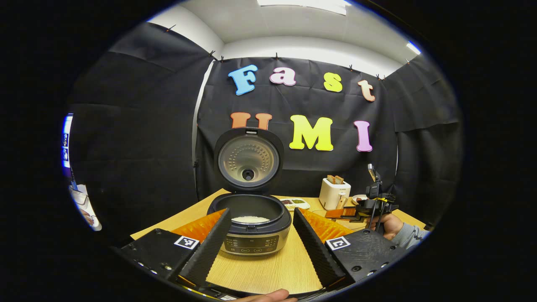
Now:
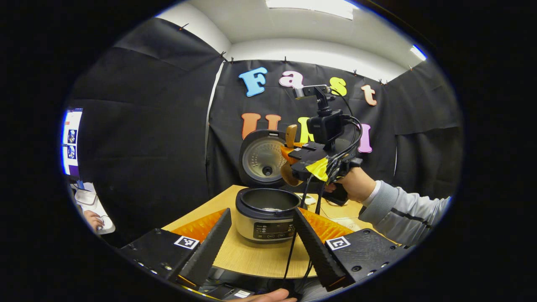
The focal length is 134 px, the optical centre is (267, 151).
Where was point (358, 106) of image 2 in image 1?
[355, 102]
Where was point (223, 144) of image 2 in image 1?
[212, 145]
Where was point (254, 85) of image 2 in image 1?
[244, 83]
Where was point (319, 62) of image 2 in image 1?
[313, 58]
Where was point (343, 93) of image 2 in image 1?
[338, 89]
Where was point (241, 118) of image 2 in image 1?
[230, 118]
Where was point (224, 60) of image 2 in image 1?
[214, 59]
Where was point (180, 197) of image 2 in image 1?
[169, 200]
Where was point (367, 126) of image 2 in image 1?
[366, 123]
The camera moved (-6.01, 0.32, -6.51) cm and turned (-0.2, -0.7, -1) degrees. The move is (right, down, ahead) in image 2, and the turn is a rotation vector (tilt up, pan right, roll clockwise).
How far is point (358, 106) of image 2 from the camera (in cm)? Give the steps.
In image 1: (355, 102)
Lens distortion: too large to triangulate
Depth ≈ 90.7 cm
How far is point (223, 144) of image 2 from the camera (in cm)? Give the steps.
In image 1: (212, 145)
Lens distortion: small
Without the rotation = (212, 145) rotated by (0.2, 0.7, 1) degrees = (214, 144)
Shift in x = 214 − 223 = -9 px, too small to triangulate
Depth ≈ 106.0 cm
